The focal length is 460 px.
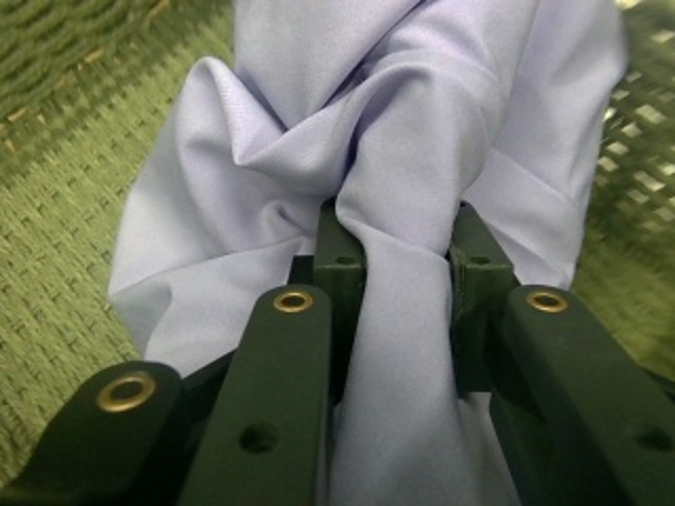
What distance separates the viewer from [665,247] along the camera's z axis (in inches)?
7.53

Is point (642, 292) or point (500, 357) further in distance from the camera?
point (642, 292)

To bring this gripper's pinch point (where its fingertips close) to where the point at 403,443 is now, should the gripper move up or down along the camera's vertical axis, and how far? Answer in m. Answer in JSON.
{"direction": "down", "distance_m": 0.037}

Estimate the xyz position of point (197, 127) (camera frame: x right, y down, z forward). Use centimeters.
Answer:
(-3.8, -3.4, 12.7)

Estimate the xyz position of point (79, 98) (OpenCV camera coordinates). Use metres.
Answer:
(-0.155, -0.093, 0.283)

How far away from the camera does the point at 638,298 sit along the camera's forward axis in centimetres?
19.6

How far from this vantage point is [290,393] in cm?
5.8

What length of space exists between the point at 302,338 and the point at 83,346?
0.201 m

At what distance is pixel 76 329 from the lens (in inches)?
9.16

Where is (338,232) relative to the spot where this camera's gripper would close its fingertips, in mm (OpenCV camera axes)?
(-10, 0, -6)

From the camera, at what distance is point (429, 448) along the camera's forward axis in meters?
0.077

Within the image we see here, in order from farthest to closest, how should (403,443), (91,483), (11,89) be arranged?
(11,89) → (403,443) → (91,483)

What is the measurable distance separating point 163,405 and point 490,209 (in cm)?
9.8

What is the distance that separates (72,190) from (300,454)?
263mm

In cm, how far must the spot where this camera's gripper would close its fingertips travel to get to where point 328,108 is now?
3.3

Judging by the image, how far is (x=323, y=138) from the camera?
110 millimetres

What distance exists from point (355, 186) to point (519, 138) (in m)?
0.059

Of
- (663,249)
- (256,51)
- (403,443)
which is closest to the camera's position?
(403,443)

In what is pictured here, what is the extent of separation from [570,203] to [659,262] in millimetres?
105

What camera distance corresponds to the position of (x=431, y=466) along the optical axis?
0.077 meters

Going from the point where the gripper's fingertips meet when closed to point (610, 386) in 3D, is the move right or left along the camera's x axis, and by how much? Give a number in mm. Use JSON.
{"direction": "right", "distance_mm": 23}

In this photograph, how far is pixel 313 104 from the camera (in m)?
0.118

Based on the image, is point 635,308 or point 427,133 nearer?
point 427,133

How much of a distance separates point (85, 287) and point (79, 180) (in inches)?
2.58

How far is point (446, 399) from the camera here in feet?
0.262

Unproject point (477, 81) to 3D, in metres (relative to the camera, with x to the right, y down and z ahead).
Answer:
(0.031, -0.038, 0.099)

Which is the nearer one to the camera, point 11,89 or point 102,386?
point 102,386
